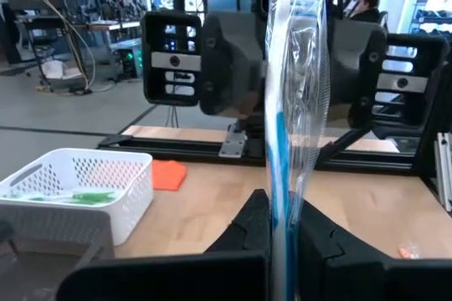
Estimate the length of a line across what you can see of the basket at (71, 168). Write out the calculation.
Real span ≈ 20.3 cm
Opposite edges: (29, 164), (148, 205)
Span in the image = √((148 - 29)² + (205 - 164)²) = 126 px
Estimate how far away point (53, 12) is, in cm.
369.5
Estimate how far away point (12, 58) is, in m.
4.482
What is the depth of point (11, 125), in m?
2.805
